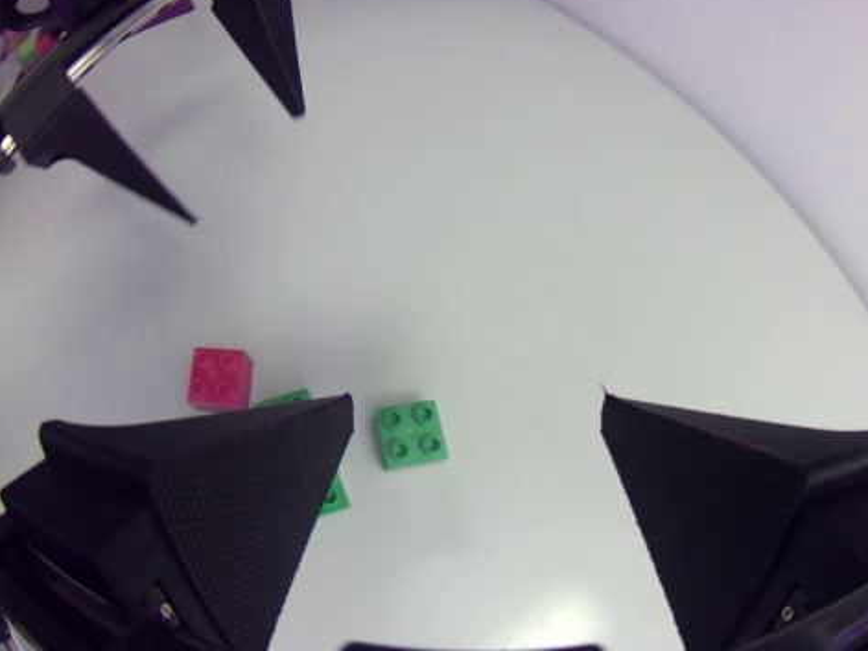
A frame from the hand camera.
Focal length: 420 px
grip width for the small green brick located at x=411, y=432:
3.2 cm
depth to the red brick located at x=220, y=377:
18.3 cm
